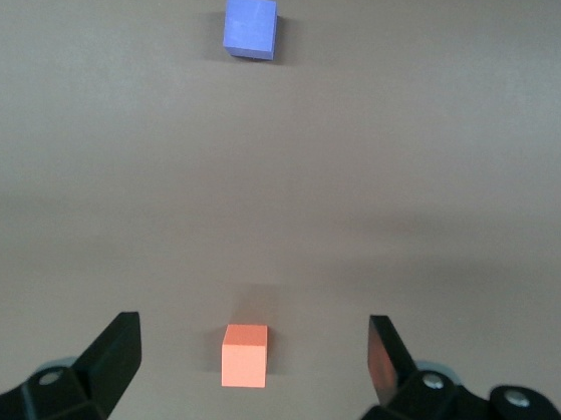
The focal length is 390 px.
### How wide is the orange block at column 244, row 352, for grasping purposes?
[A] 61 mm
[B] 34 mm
[A] 61 mm

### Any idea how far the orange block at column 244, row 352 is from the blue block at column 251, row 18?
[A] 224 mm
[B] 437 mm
[B] 437 mm

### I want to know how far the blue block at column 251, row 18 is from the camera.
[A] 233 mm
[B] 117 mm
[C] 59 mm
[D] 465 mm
[D] 465 mm

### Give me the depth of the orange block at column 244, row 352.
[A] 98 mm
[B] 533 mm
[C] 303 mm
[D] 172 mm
[B] 533 mm

